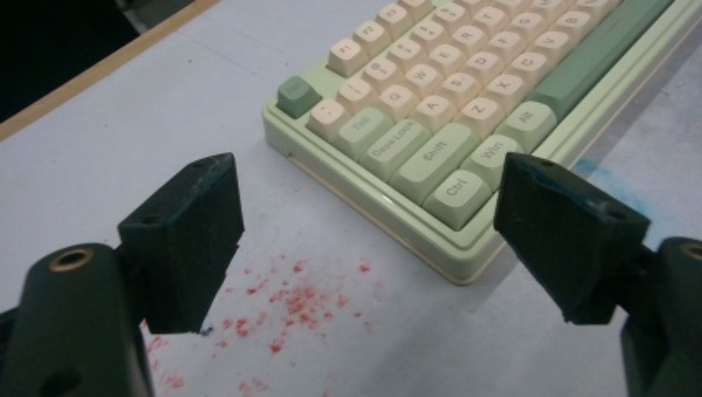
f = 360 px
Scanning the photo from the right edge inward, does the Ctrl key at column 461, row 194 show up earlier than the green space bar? No.
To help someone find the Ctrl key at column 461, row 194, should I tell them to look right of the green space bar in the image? No.
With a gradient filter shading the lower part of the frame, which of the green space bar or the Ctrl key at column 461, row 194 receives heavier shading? The Ctrl key.
